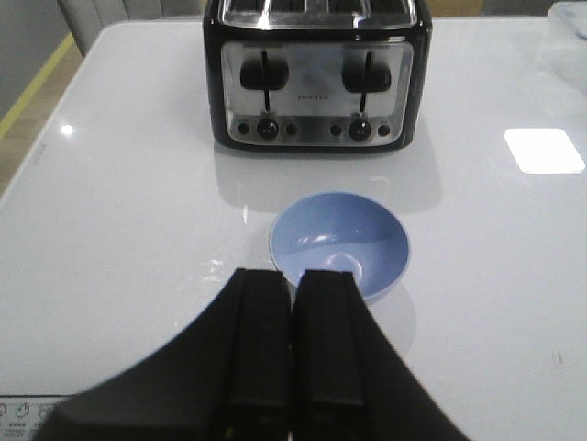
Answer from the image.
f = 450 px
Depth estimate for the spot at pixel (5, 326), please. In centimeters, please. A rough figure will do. 43
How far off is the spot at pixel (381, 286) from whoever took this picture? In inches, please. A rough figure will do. 17
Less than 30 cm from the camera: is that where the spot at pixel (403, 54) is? No.
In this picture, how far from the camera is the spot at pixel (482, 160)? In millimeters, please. 591
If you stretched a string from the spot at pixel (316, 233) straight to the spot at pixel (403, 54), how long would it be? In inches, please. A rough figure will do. 9
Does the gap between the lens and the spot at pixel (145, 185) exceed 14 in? Yes.
